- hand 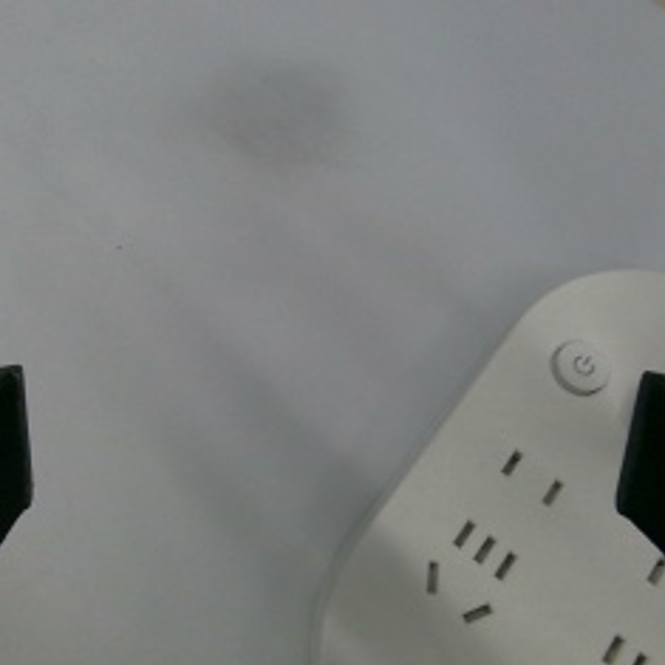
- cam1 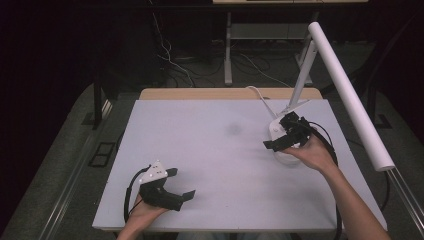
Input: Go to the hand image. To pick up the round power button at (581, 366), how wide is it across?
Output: 1.6 centimetres
